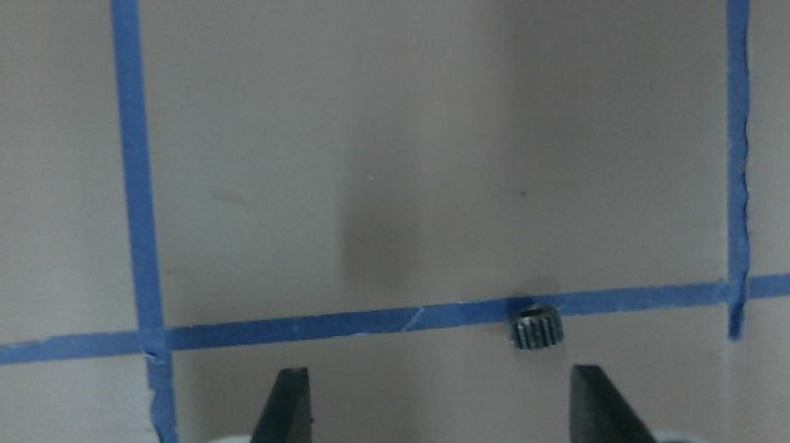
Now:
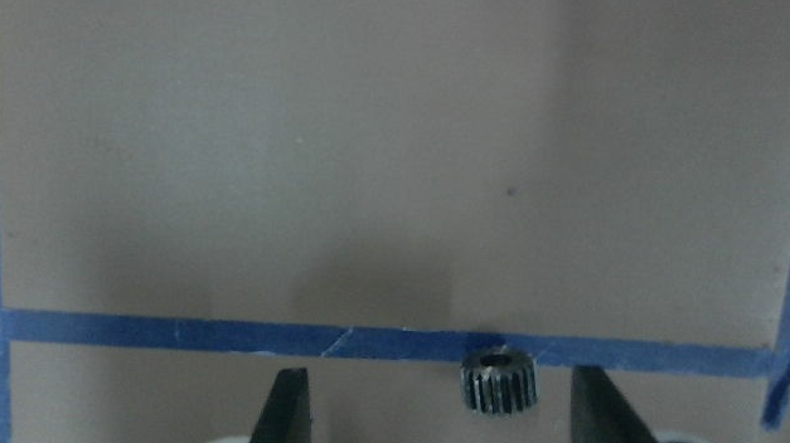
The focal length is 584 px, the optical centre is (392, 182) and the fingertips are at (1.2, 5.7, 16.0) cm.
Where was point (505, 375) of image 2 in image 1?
[540, 319]
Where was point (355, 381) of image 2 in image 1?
[429, 347]
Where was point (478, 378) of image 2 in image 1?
[521, 324]
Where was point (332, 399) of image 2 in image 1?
[411, 362]
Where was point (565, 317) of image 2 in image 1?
[574, 278]
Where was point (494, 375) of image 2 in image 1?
[533, 321]
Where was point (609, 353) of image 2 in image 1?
[610, 300]
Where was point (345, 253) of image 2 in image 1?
[410, 252]
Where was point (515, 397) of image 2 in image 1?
[550, 334]
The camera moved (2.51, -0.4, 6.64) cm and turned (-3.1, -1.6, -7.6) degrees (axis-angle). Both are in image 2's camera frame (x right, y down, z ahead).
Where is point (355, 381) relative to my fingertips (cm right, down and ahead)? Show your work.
Same point in image 1: (429, 347)
Lens distortion: small
With the camera's turn undone = (429, 347) rotated by (3.1, 1.6, 7.6) degrees = (425, 318)
Shift in x = 425 − 355 = 70 px
Pixels from centre = 425 − 392 = 33 px
Depth = (focal length × move right − pixels from centre × move ahead) / shift = (584 × 2.51 − 33 × 6.64) / 70 = (1465.84 − 219.12) / 70 = 1246.72 / 70 = 17.8 cm
Right of the camera = (x − centre x) × depth / focal length = (355 − 392) × 17.8 / 584 = -1.1 cm
Down from the camera = (y − centre y) × depth / focal length = (381 − 182) × 17.8 / 584 = 6.1 cm
From the fingertips = (right, down, depth) − fingertips = (-1.1, 6.1, 17.8) − (1.2, 5.7, 16.0) = (-2.3, 0.4, 1.8) cm
Between the fingers? no
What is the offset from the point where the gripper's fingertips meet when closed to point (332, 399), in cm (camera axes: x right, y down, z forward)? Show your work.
Same point in image 1: (411, 362)
Lens distortion: small
With the camera's turn undone = (411, 362) rotated by (3.1, 1.6, 7.6) degrees = (405, 330)
Shift in x = 405 − 332 = 73 px
Pixels from centre = 405 − 392 = 13 px
Depth = (focal length × move right − pixels from centre × move ahead) / shift = (584 × 2.51 − 13 × 6.64) / 73 = (1465.84 − 86.32) / 73 = 1379.52 / 73 = 18.9 cm
Right of the camera = (x − centre x) × depth / focal length = (332 − 392) × 18.9 / 584 = -1.9 cm
Down from the camera = (y − centre y) × depth / focal length = (399 − 182) × 18.9 / 584 = 7.0 cm
From the fingertips = (right, down, depth) − fingertips = (-1.9, 7.0, 18.9) − (1.2, 5.7, 16.0) = (-3.1, 1.3, 2.9) cm
Between the fingers? no
